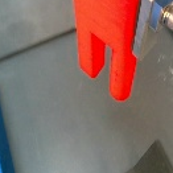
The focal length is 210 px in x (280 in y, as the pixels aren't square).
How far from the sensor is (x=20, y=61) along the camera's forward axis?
35.2 cm

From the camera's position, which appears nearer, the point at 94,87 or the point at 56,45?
the point at 94,87

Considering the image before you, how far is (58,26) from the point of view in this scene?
1.178 feet

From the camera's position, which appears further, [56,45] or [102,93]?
[56,45]

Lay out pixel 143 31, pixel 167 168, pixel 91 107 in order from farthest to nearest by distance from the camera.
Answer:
pixel 91 107 → pixel 167 168 → pixel 143 31

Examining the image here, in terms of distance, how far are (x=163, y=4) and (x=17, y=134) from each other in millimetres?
244

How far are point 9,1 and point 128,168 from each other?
26.6 centimetres

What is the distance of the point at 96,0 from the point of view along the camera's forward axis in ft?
0.42

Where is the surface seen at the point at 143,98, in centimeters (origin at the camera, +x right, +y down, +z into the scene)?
(8.0, 1.2, 29.1)

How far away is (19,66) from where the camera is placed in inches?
13.65

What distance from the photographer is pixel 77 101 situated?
303 millimetres

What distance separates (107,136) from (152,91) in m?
0.08

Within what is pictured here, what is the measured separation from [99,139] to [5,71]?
17.9cm

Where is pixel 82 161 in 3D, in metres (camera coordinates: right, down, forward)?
(-0.004, 0.068, 0.262)

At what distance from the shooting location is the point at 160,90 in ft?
0.96

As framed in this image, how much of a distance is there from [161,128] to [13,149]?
7.58 inches

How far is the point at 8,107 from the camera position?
1.023 feet

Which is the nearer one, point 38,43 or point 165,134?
point 165,134

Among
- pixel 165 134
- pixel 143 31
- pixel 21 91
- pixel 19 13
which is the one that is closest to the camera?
pixel 143 31

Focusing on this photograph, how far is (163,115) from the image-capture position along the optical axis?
276mm

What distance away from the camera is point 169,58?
12.49 inches

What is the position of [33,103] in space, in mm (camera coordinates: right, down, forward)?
(-76, 18, 310)
